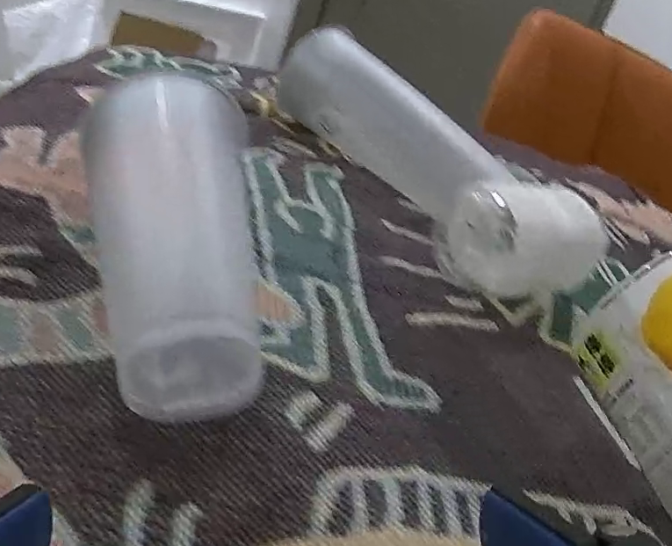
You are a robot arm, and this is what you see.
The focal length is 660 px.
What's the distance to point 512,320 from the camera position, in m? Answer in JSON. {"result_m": 0.384}
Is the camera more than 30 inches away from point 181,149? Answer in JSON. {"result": false}
